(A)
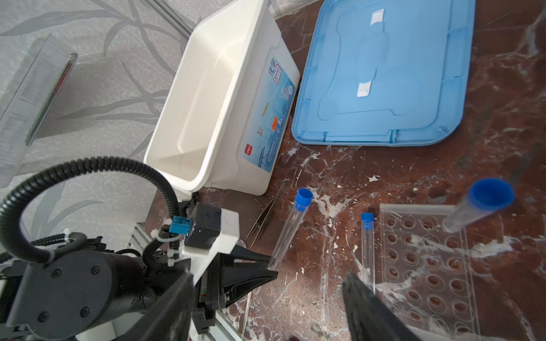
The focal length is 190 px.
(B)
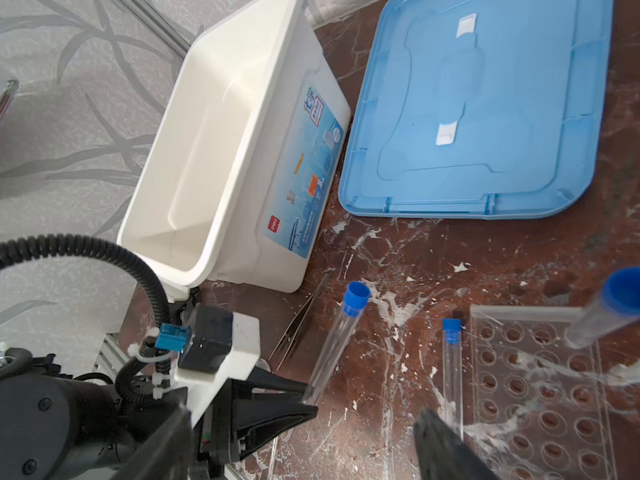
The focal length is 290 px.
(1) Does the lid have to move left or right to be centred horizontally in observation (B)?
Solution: Left
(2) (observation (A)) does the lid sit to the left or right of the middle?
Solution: Right
